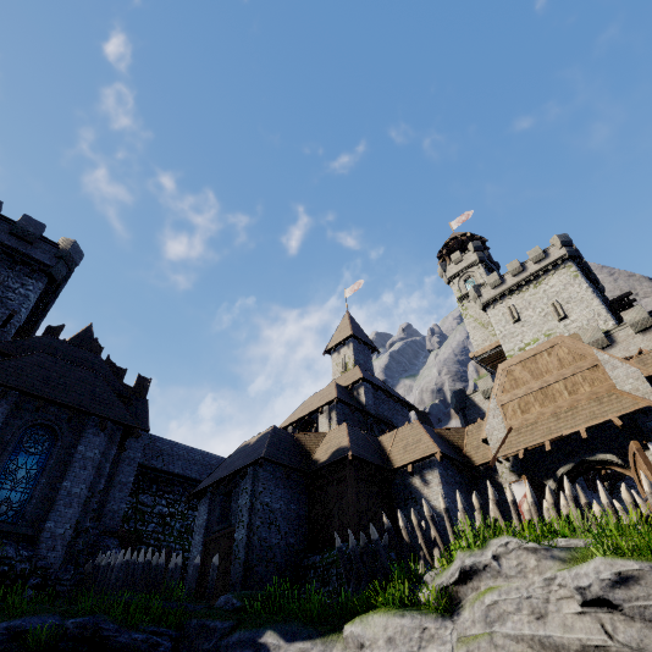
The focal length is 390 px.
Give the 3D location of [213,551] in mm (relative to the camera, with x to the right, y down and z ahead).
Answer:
(-5471, 10928, 18957)

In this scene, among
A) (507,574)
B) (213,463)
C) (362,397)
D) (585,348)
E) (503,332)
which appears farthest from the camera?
(503,332)

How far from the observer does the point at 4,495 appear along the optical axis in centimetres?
1440

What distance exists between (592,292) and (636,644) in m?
38.6

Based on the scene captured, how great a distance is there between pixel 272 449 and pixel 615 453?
1457 cm

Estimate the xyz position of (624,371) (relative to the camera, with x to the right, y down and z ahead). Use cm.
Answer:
(1145, 176, 1513)

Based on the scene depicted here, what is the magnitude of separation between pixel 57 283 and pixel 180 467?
1675cm

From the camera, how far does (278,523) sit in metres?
18.2

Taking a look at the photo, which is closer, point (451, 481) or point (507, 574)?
point (507, 574)

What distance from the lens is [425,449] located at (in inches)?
778

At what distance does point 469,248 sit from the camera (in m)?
55.5

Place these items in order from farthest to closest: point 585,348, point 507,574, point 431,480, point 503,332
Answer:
point 503,332, point 431,480, point 585,348, point 507,574

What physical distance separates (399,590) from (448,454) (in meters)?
9.61

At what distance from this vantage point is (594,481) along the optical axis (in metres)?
22.4

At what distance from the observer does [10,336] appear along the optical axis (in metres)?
22.4

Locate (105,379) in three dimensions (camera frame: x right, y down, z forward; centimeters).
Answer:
(-1251, 302, 2206)

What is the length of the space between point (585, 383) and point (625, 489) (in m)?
7.01

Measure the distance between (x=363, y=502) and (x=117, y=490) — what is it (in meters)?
14.1

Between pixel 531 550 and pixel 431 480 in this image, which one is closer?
pixel 531 550

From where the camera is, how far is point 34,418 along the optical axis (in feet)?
52.2

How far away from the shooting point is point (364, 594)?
10.8 meters

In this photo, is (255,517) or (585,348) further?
(255,517)

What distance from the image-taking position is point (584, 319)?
37.3 m
